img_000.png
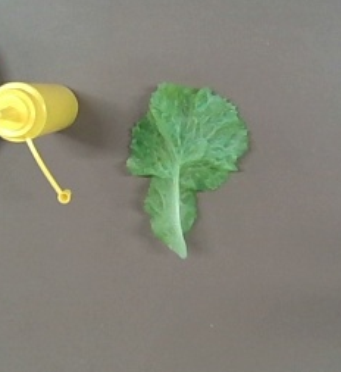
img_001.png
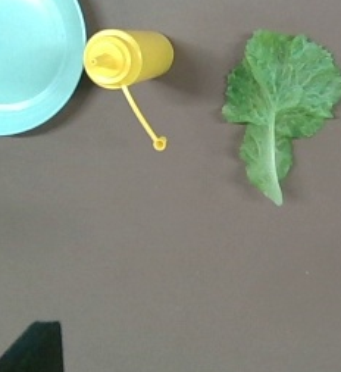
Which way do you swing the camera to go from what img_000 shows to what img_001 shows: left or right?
Left

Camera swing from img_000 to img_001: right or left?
Left

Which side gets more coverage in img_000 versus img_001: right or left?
Right

